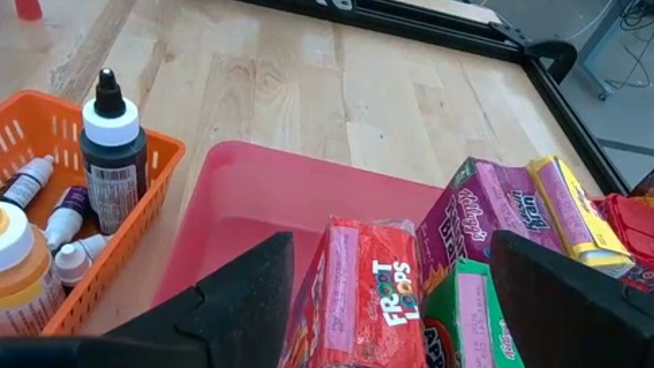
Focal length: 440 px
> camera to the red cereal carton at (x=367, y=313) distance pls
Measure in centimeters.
16.9cm
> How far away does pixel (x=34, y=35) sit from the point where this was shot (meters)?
0.417m
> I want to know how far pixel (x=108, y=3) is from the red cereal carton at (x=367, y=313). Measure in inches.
18.7in
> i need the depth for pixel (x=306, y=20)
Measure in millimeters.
575mm
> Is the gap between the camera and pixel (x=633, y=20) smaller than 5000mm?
yes
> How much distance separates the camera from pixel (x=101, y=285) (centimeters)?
25.1cm
